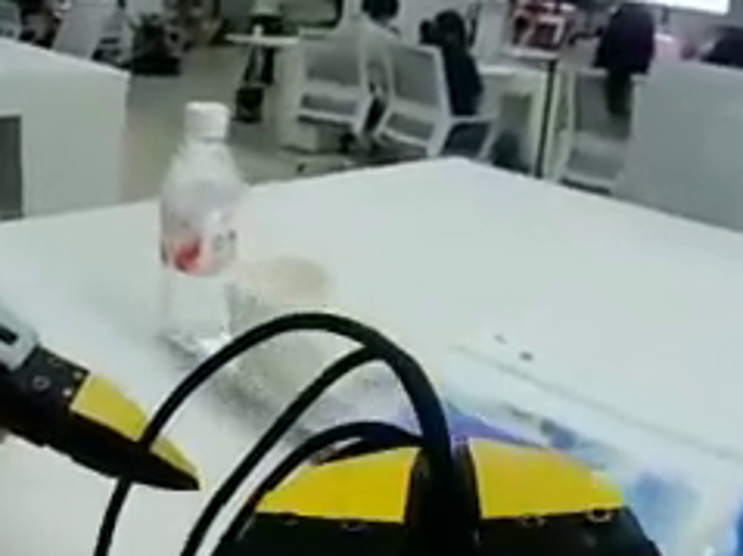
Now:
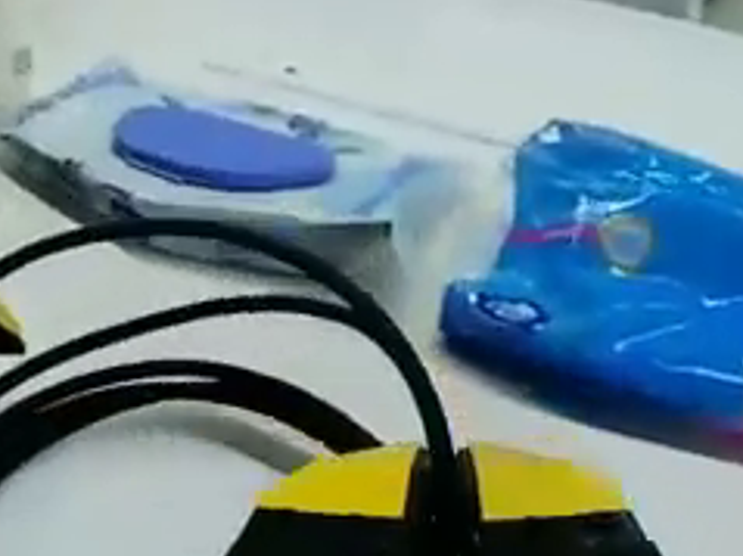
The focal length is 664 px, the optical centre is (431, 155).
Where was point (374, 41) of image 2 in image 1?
[585, 311]
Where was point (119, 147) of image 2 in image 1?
hidden
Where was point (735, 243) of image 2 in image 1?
out of view
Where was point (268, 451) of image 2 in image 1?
out of view
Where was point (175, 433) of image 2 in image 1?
out of view
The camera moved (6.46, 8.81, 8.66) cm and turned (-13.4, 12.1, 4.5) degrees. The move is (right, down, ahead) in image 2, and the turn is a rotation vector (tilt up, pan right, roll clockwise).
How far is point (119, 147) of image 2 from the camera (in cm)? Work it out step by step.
Match in image 1: hidden, so can't triangulate
Depth ≈ 26.6 cm
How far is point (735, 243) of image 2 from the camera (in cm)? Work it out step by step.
Match in image 1: out of view, so can't triangulate
Depth ≈ 18.8 cm
